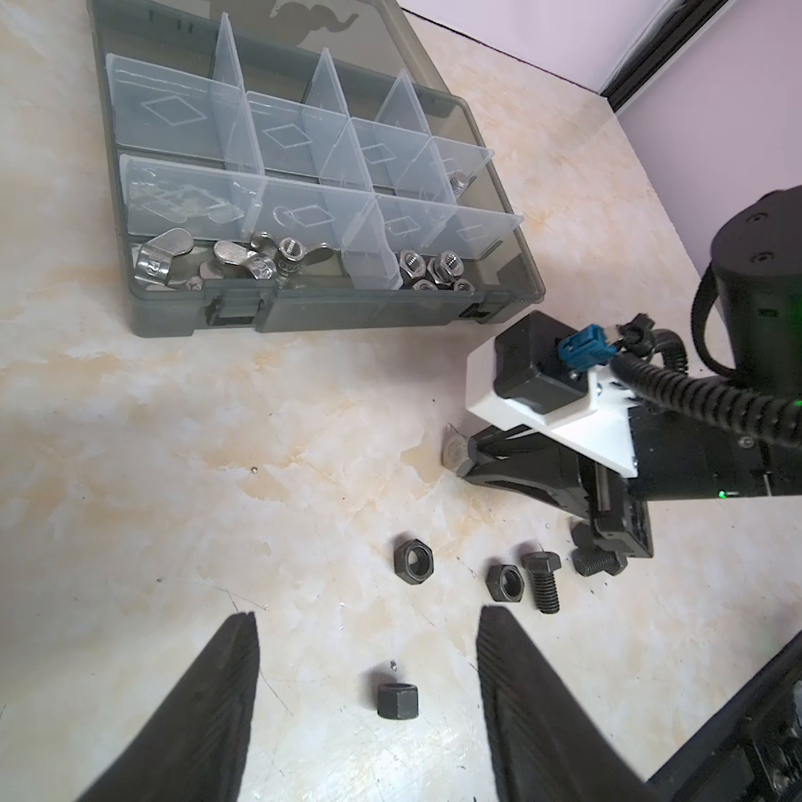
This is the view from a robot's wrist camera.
would 94 mm of forward travel leave the gripper short of the black nut at (x=413, y=555)
Answer in JSON.
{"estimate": true}

In image terms, is the black screw at (x=542, y=563) left of the end effector? Answer in JSON.
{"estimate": false}

Going 90 mm along the direction the fingers point: short of the black screw at (x=542, y=563) still? Answer in JSON.
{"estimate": true}

The black nut at (x=413, y=555) sideways from the fingers: how far? Use millimeters. Answer in JSON. Positive means right.
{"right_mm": 33}

